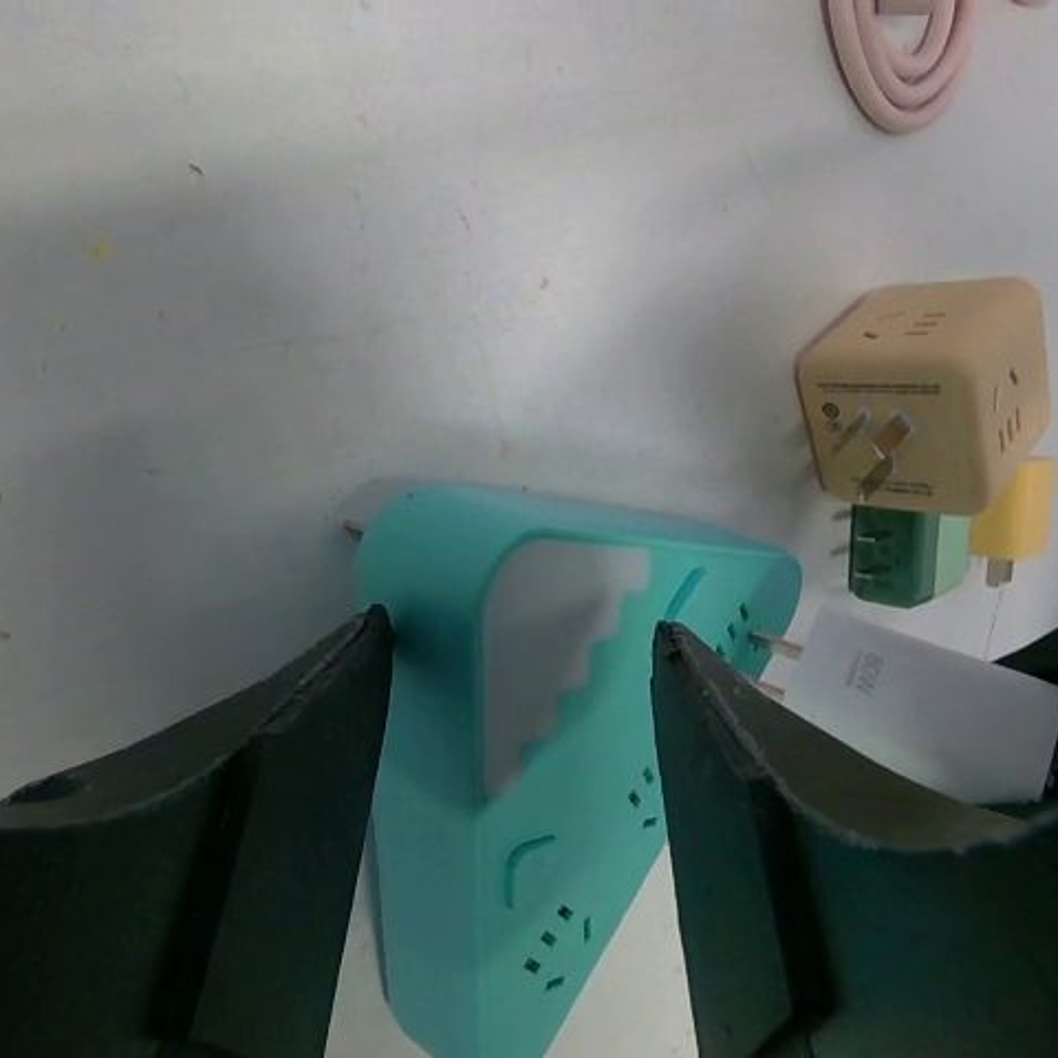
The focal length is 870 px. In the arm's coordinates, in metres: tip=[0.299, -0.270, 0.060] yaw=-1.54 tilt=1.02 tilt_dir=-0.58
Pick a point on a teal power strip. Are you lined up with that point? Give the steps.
Teal power strip: at (516, 805)
Spot straight below the gripper: (511, 634)
Offset right in the image ~ 0.006 m
Offset up in the image ~ -0.035 m
Image right, in the arm's axes = (cos(yaw), sin(yaw)) = (cos(-1.54), sin(-1.54)) = (0.031, -1.000)
Image up, in the arm's axes = (-sin(yaw), cos(yaw)) = (1.000, 0.031)
Move = offset right * image right + offset up * image up = 0.006 * (0.031, -1.000) + (-0.035) * (1.000, 0.031) = (-0.035, -0.007) m
Goal = tip + move = (0.299, -0.270) + (-0.035, -0.007) = (0.264, -0.277) m
Length of the move = sqrt((-0.035)**2 + (-0.007)**2) = 0.036 m
Lined up (within 0.02 m)? 0.036 >= 0.02, so no
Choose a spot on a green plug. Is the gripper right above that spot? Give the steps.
Green plug: at (907, 552)
Spot straight below the gripper: (511, 634)
Offset right in the image ~ 0.199 m
Offset up in the image ~ -0.004 m
Image right, in the arm's axes = (cos(yaw), sin(yaw)) = (cos(-1.54), sin(-1.54)) = (0.031, -1.000)
Image up, in the arm's axes = (-sin(yaw), cos(yaw)) = (1.000, 0.031)
Move = offset right * image right + offset up * image up = 0.199 * (0.031, -1.000) + (-0.004) * (1.000, 0.031) = (0.002, -0.199) m
Goal = tip + move = (0.299, -0.270) + (0.002, -0.199) = (0.301, -0.469) m
Length of the move = sqrt(0.002**2 + (-0.199)**2) = 0.199 m
Lined up (within 0.02 m)? 0.199 >= 0.02, so no
